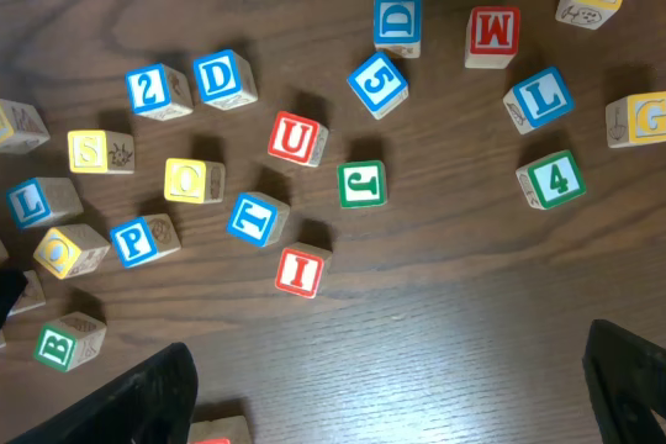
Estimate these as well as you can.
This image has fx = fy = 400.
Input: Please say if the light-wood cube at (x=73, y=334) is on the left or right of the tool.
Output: left
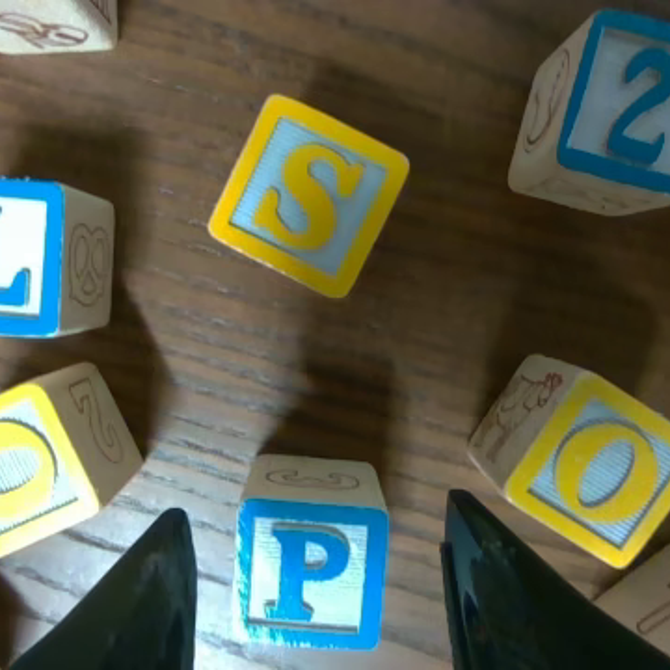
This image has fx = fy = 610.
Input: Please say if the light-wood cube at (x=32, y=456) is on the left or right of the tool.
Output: left
